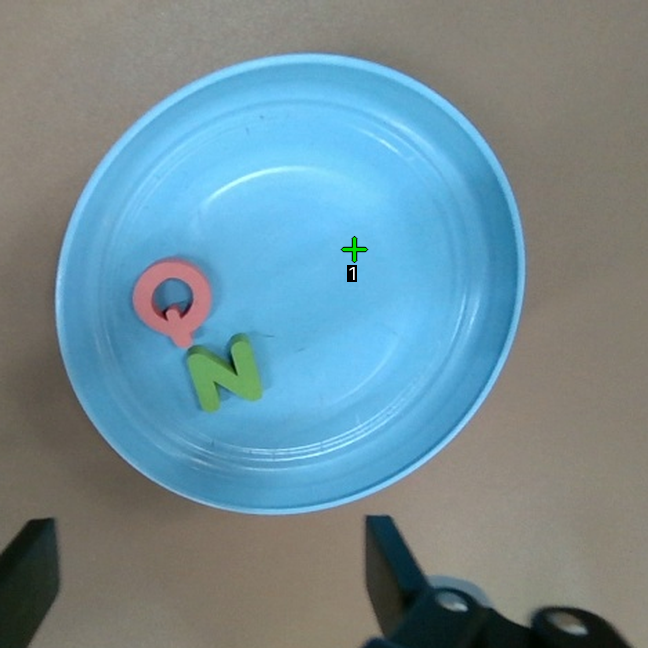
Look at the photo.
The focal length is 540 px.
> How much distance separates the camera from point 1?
Around 23.3 centimeters.
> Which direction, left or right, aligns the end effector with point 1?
Right.
